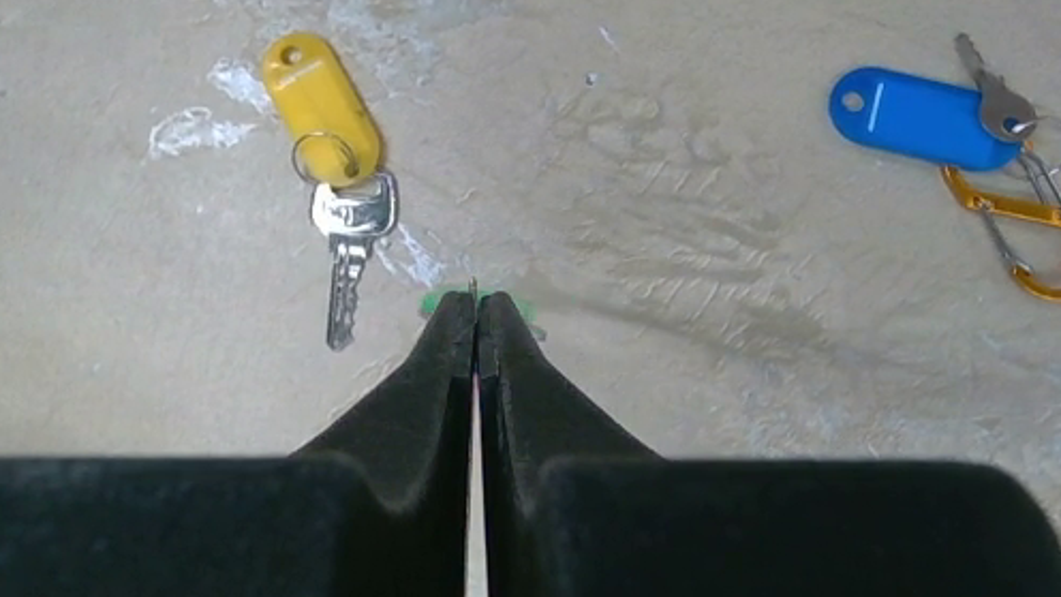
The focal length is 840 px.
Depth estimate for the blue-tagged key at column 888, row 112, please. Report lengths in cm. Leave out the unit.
22.3
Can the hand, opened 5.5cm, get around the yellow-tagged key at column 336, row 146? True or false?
true
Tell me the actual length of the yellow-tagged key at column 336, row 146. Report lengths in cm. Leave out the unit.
4.8
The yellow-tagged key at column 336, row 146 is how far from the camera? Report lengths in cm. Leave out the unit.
24.0
